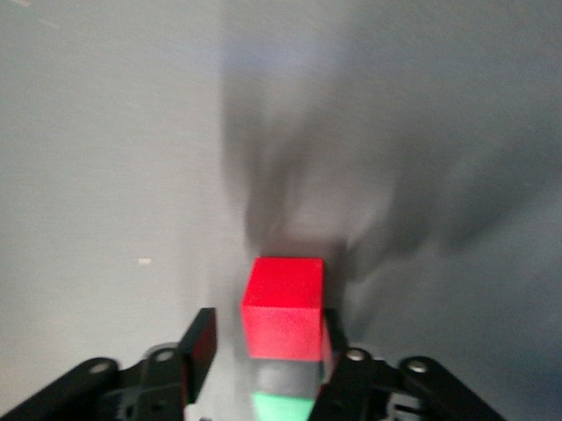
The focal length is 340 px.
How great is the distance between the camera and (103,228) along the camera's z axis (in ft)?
0.595

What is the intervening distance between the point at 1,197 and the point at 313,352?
0.183 meters

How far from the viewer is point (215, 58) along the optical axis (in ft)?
0.429

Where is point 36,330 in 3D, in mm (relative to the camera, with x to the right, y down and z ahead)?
(-173, 83, 235)

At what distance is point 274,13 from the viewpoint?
0.394 ft

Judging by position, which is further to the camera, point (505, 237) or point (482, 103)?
point (505, 237)

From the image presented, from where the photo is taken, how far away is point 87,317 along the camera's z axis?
220mm

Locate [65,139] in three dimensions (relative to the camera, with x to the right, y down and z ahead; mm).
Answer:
(-103, -34, 159)

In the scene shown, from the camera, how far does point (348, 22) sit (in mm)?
117

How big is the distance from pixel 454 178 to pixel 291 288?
0.081 metres

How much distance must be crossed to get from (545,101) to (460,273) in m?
0.079

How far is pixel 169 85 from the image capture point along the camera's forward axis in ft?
0.455

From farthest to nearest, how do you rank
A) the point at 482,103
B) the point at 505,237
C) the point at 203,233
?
the point at 203,233
the point at 505,237
the point at 482,103

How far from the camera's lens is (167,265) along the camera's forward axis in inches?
7.32

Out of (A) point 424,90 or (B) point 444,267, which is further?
(B) point 444,267

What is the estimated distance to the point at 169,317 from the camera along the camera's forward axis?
206mm

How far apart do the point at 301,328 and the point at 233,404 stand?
141mm

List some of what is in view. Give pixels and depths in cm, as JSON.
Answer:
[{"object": "red cube", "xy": [283, 319], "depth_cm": 13.8}, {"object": "black cube", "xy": [286, 379], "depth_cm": 18.5}]
